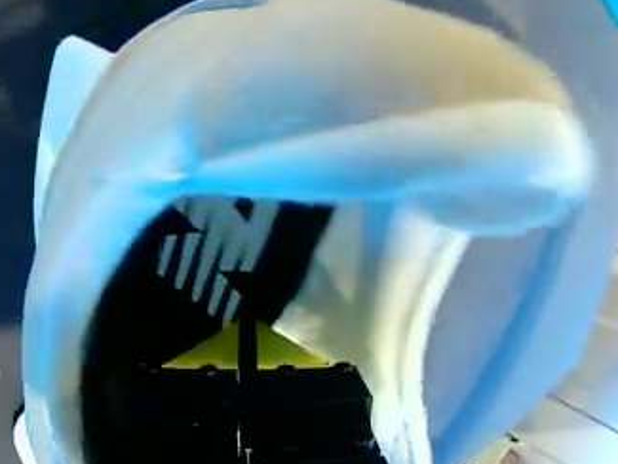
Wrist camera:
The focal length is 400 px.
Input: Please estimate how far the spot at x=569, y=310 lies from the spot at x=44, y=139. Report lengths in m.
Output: The distance from the spot at x=569, y=310 to the spot at x=44, y=139 is 0.671 m.
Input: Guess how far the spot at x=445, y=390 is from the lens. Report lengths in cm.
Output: The spot at x=445, y=390 lies at roughly 32.1 cm from the camera.
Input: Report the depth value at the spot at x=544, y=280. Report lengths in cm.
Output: The distance between the lens and the spot at x=544, y=280 is 38.7 cm.
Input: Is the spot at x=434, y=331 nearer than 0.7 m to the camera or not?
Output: yes
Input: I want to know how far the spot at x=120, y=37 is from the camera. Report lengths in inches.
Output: From where the picture was taken, the spot at x=120, y=37 is about 4.2 in away.
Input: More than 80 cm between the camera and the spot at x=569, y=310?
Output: no
